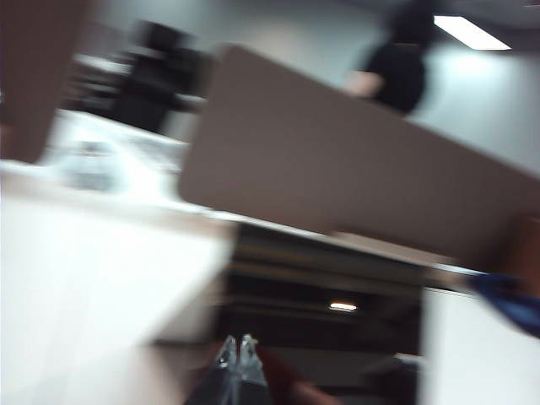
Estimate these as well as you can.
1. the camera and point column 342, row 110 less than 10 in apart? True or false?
false
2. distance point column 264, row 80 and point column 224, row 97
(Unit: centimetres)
approx. 8.3 cm
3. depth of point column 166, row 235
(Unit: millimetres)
approx. 655 mm
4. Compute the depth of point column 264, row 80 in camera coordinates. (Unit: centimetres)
approx. 72.4 cm
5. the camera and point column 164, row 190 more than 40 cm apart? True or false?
true
